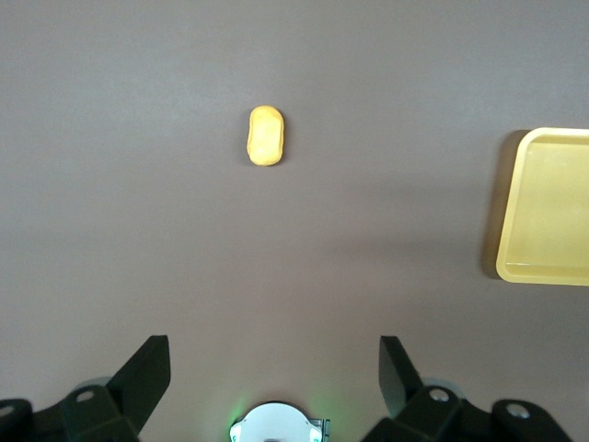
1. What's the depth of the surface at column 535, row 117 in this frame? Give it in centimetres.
~57.1 cm
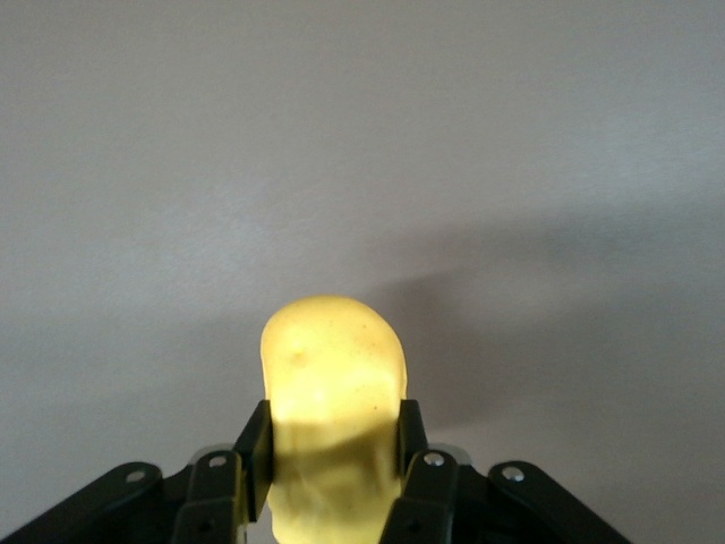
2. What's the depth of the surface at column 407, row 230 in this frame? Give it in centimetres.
~26.0 cm
